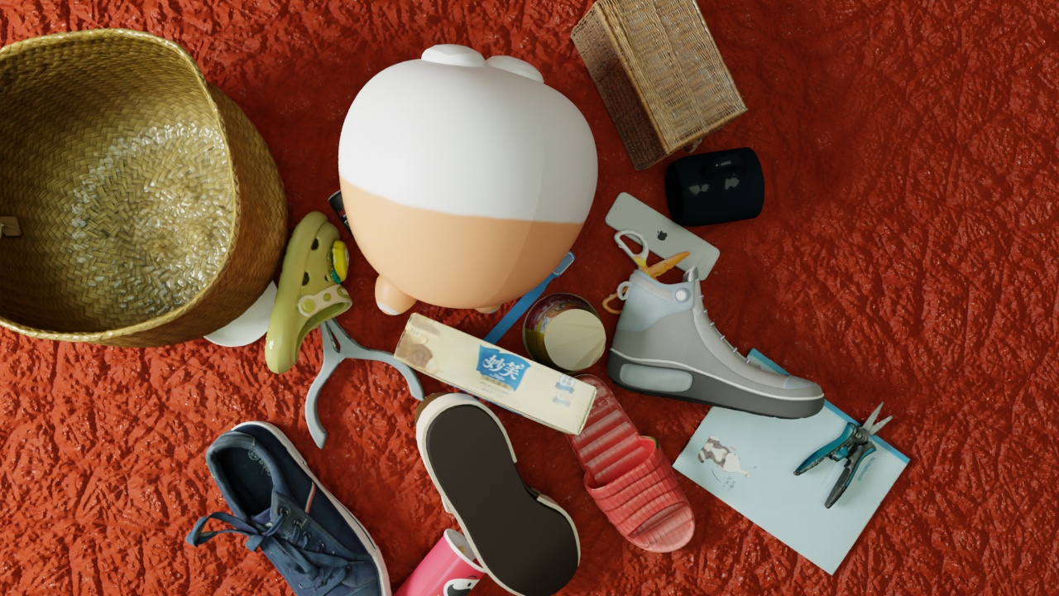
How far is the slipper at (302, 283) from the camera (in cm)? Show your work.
Edge pixels: (319, 211), (283, 373)
Physical size across the line of sight ≈ 18.4 cm
Size in pixels = √((319 − 283)² + (373 − 211)²) = 166 px
Focal length ≈ 760 px
Distance = focal length × physical size ÷ size in pixels = 760 × 18.4 ÷ 166 = 84.2 cm
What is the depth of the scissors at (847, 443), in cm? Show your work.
Edge pixels: (882, 403), (826, 507)
Physical size across the line of sight ≈ 14.8 cm
Size in pixels = √((882 − 826)² + (507 − 403)²) = 118 px
Distance = focal length × physical size ÷ size in pixels = 760 × 14.8 ÷ 118 = 95.3 cm
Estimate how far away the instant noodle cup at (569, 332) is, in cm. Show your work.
Edge pixels: (522, 332), (605, 332)
Physical size across the line of sight ≈ 9.6 cm
Size in pixels = 605 − 522 = 83 px
Distance = focal length × physical size ÷ size in pixels = 760 × 9.6 ÷ 83 = 87.9 cm
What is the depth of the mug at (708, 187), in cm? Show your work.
Edge pixels: (665, 187), (764, 187)
Physical size across the line of sight ≈ 11.6 cm
Size in pixels = 764 − 665 = 99 px
Distance = focal length × physical size ÷ size in pixels = 760 × 11.6 ÷ 99 = 89.1 cm
